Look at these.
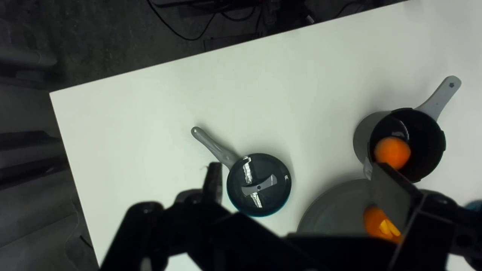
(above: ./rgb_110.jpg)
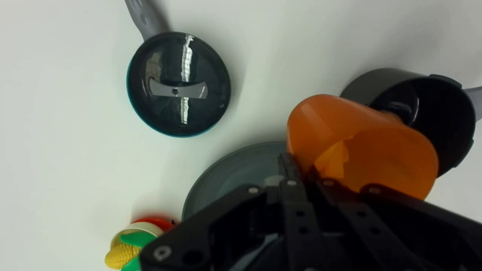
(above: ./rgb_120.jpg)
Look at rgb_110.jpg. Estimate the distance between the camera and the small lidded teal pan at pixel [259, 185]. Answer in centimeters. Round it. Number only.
49
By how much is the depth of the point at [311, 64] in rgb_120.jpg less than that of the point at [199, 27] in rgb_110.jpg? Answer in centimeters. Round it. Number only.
100
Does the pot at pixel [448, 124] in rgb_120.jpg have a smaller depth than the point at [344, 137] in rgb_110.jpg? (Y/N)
Y
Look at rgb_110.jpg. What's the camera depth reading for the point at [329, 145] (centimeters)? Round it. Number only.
51
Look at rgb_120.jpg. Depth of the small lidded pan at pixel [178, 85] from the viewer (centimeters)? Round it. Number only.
31
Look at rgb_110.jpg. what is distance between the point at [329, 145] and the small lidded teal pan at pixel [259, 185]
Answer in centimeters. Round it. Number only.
15
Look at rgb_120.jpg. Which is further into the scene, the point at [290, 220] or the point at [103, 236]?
point at [103, 236]
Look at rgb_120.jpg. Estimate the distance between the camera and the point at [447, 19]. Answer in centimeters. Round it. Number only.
30
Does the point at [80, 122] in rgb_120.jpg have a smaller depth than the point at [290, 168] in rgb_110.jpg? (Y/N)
Y
